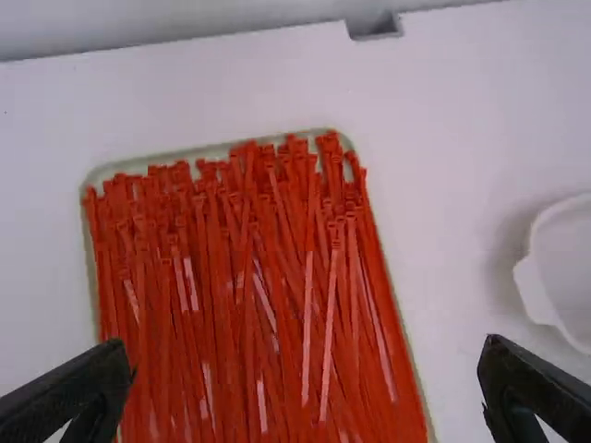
1. Relative to the gripper, is the white bowl located at (554, 249) on the left?
1) No
2) Yes
1
2. remaining gripper advance to the white bowl located at (554, 249)?
1) 11.8 centimeters
2) 17.2 centimeters
3) 25.1 centimeters
3
